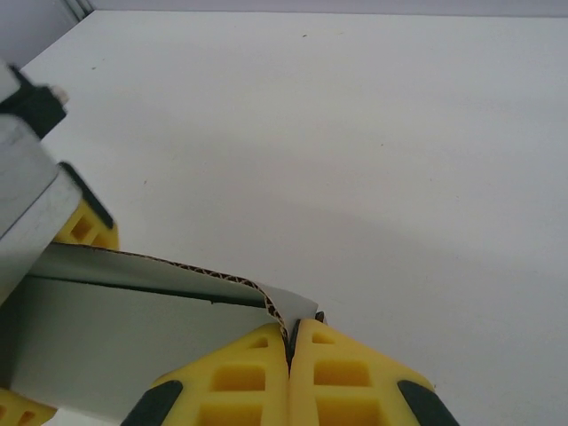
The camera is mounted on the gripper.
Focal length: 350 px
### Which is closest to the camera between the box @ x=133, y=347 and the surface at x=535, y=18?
box @ x=133, y=347

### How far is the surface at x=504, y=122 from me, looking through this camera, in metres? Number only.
0.273

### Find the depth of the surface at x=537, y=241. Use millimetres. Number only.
214

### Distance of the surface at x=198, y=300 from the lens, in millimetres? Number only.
117

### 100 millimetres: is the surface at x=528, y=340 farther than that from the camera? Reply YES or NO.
YES

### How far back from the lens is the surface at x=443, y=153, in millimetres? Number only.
268

